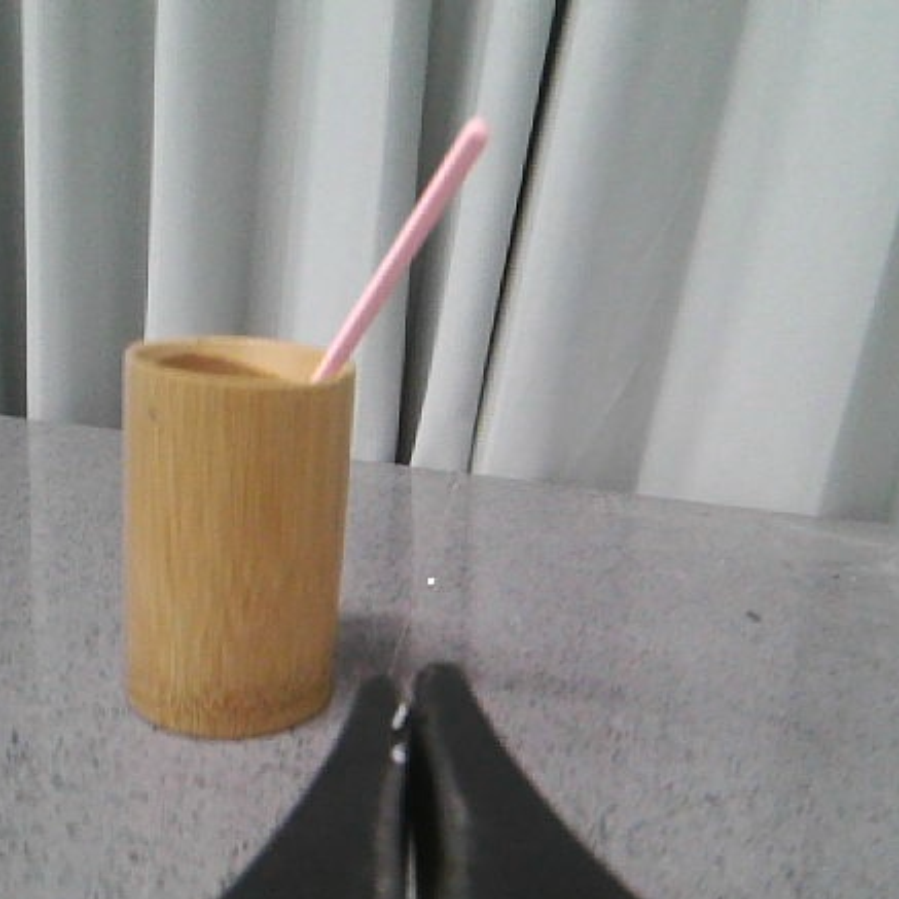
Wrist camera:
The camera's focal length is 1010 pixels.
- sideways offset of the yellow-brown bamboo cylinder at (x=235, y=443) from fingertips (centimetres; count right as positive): -5.9
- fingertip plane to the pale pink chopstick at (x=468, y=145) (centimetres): 21.9
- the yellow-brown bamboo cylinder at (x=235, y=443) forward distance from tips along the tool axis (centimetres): 21.0
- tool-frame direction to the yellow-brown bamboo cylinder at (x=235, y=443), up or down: down
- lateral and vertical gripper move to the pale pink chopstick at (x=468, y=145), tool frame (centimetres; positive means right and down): (1.4, -5.5)
